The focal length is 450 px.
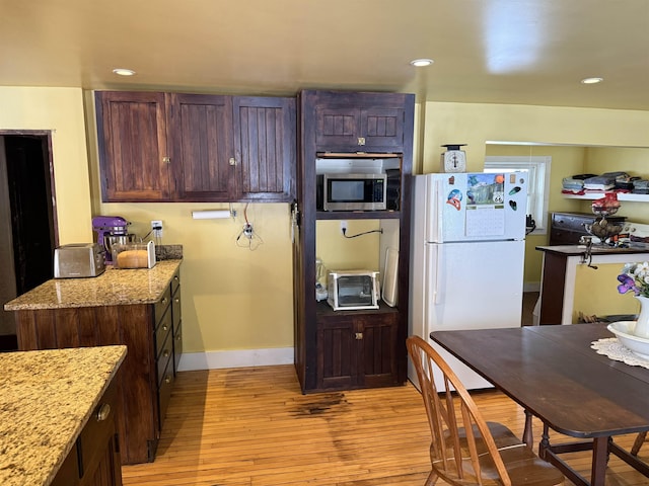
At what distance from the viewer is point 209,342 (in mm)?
3785

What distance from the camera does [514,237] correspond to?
3.24m

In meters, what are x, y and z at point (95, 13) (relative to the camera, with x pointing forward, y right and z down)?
(1.84, -0.94, -0.94)

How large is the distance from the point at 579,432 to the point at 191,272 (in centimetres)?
298

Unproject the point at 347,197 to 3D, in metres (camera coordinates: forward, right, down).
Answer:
(3.29, 0.17, -0.33)

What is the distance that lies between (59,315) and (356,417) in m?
1.91

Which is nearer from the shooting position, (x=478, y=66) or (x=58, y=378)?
(x=58, y=378)

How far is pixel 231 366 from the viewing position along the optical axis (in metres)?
3.82

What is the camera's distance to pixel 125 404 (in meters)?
2.44

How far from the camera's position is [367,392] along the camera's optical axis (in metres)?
3.40

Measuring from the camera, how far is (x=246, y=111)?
3.23 metres

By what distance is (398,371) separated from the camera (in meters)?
3.46

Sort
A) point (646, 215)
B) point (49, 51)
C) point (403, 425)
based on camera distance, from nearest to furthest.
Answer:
point (49, 51) → point (403, 425) → point (646, 215)

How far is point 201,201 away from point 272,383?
1.51 meters

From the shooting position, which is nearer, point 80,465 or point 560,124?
point 80,465

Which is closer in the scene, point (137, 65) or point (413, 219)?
point (137, 65)

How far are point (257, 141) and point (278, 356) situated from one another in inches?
71.9

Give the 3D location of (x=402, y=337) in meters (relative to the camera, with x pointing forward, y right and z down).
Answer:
(3.44, 0.59, 0.72)

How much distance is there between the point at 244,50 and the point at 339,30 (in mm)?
551

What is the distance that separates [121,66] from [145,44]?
0.51 meters

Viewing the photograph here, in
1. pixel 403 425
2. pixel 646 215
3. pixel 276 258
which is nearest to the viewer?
pixel 403 425

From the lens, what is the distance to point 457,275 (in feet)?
10.5

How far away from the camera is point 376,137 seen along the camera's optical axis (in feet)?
10.5
